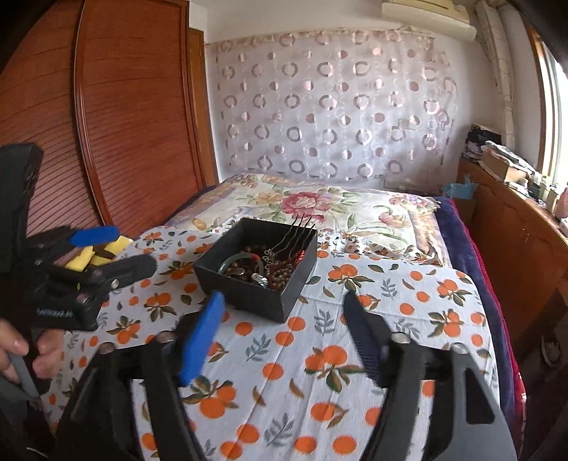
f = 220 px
Query: Hey, which is nearer the camera, point (135, 151) or point (334, 177)? Tell me briefly.
Result: Should be point (135, 151).
Query: Ranking point (120, 206) and point (364, 166) by distance from the camera, which comes out farther? Tell me briefly.
Result: Point (364, 166), by depth.
Query: what is distance of point (286, 353) to the camera
Roughly is fine. Tell me briefly.
Result: Roughly 0.2 m.
Query: Distance of point (312, 136) from the lens? Roughly is fine. Answer in a sentence.
Result: I'd estimate 1.8 m.
Query: For this image, determine the depth of point (239, 82). Roughly is fine. Tell me briefly.
Result: 1.7 m, roughly.
Query: Give an estimate of the distance between point (364, 166) and point (334, 177). Roughly is fine. Tell me briefly.
Result: Straight line: 0.3 m.
Query: Find the real distance, not the image one, between point (239, 82) and point (120, 206). Roughly is fine. Tell me briefly.
Result: About 1.7 m apart.
